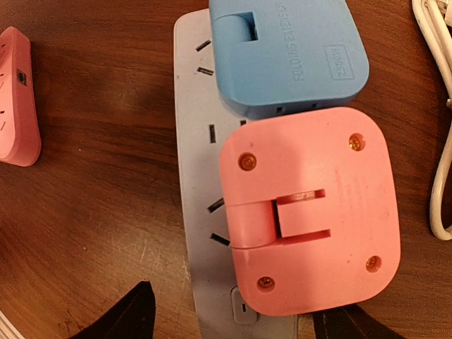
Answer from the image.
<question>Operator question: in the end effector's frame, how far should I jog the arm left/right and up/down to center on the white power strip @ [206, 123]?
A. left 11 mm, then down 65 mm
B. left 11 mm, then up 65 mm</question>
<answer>B</answer>
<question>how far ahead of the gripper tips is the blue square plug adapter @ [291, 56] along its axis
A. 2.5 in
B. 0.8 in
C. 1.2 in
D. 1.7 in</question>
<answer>B</answer>
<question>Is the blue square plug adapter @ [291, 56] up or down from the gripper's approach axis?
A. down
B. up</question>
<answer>B</answer>
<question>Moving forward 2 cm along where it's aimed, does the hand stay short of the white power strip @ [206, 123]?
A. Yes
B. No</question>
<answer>A</answer>
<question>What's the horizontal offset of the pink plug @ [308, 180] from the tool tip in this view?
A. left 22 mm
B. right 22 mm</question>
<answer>B</answer>
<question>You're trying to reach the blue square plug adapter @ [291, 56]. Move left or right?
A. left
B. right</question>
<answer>B</answer>
